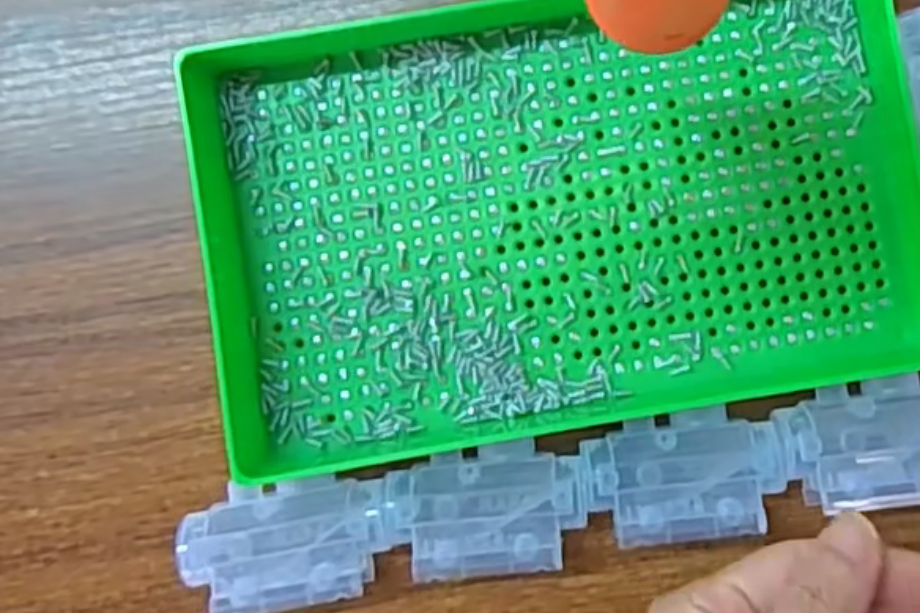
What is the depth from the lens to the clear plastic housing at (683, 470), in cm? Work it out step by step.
Edges: (588, 478), (784, 478)
True span across the line of sight ≈ 6.8 cm
Apparent span = 784 - 588 = 196 px
Focal length ≈ 900 px
Depth = focal length * true span / apparent span = 900 * 6.8 / 196 = 31.2 cm
